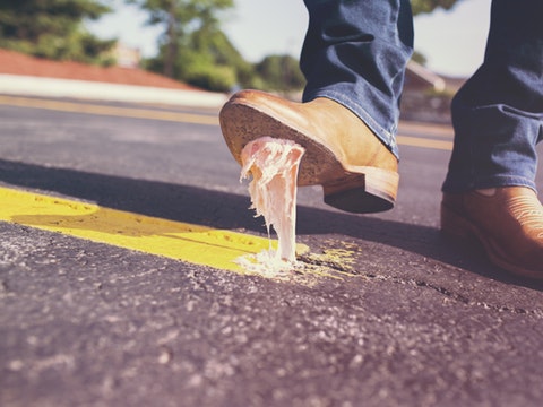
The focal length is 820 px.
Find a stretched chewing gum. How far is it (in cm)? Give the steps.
Location: (274, 188)
Edge pixels: (266, 137), (287, 260)
Size in the image = sqrt((287 - 266)**2 + (260 - 137)**2) = 125 px
Real size ~ 15.2 cm
Distance = focal length * real size / size in the image = 820 * 15.2 / 125 = 99.7 cm
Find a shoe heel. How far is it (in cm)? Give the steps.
Location: (363, 191)
Edge pixels: (325, 197), (397, 187)
Size in the image = sqrt((397 - 325)**2 + (197 - 187)**2) = 73 px
Real size ~ 9.8 cm
Distance = focal length * real size / size in the image = 820 * 9.8 / 73 = 110.1 cm
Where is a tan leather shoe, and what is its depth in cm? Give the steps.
Location: (324, 145)
Edge pixels: (231, 100), (396, 188)
Size in the image = sqrt((396 - 231)**2 + (188 - 100)**2) = 187 px
Real size ~ 23.6 cm
Distance = focal length * real size / size in the image = 820 * 23.6 / 187 = 103.5 cm
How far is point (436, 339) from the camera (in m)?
0.839
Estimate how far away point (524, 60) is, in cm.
115.2
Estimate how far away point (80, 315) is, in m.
0.803
